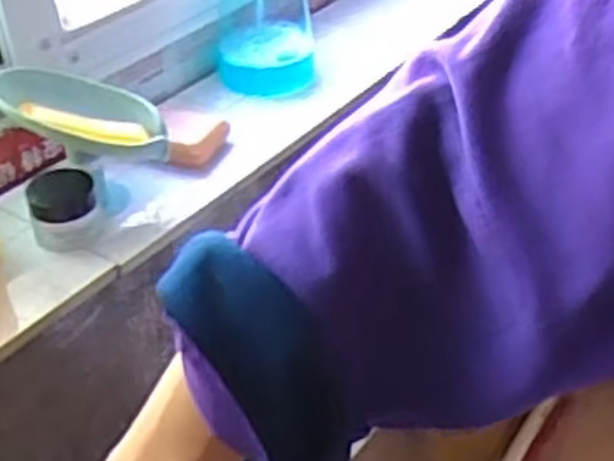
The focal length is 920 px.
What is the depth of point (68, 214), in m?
0.562
